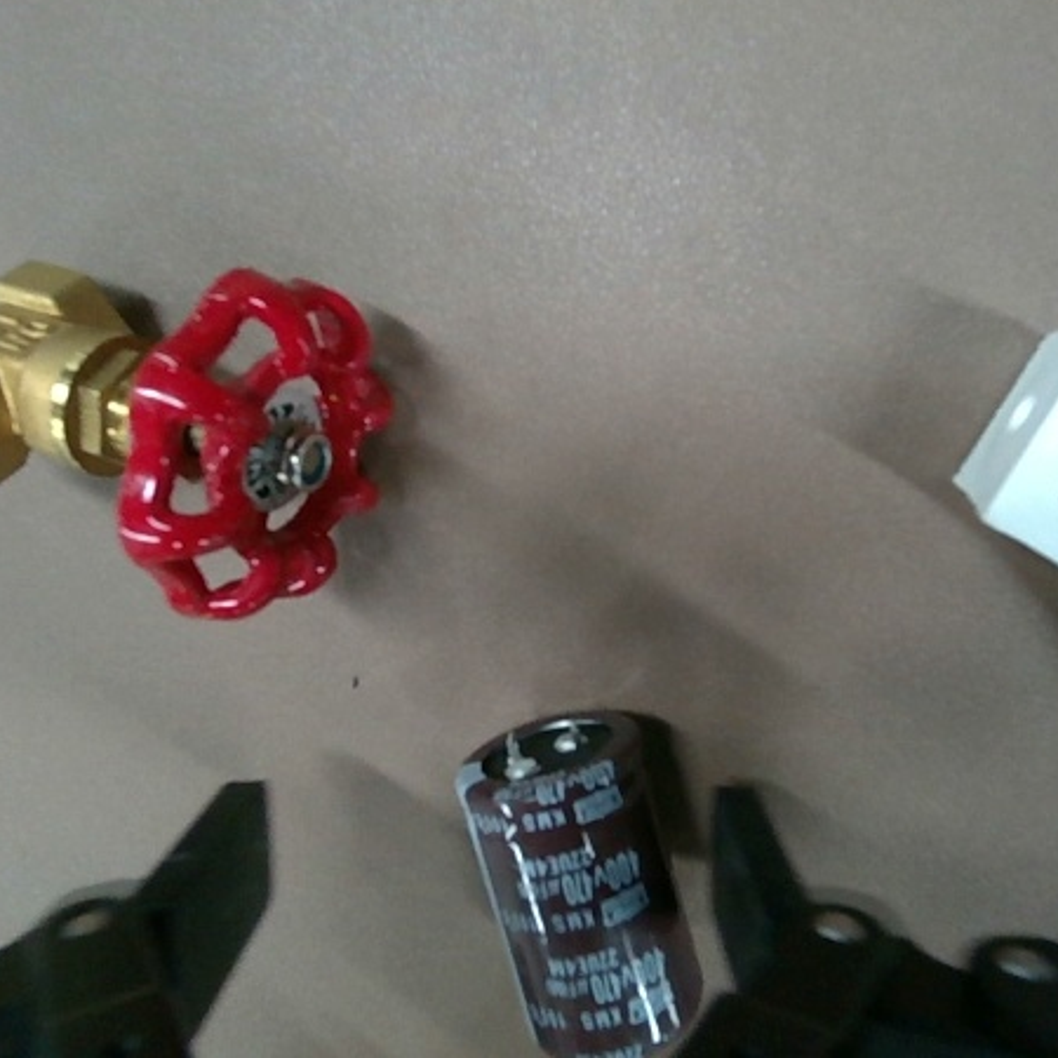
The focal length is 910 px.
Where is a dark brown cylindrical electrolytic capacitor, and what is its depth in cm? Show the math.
Location: (572, 856)
Edge pixels: (495, 912), (668, 869)
Size in pixels = √((668 - 495)² + (912 - 869)²) = 178 px
Actual size ≈ 2.8 cm
Depth = focal length · actual size / size in pixels = 910 · 2.8 / 178 = 14.3 cm
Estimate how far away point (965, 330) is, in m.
0.134
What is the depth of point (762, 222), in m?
0.138
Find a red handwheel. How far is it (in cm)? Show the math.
Location: (269, 436)
Edge pixels: (225, 618), (281, 284)
Size in pixels = √((281 - 225)² + (618 - 284)²) = 339 px
Actual size ≈ 4.7 cm
Depth = focal length · actual size / size in pixels = 910 · 4.7 / 339 = 12.6 cm
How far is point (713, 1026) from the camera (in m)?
0.085
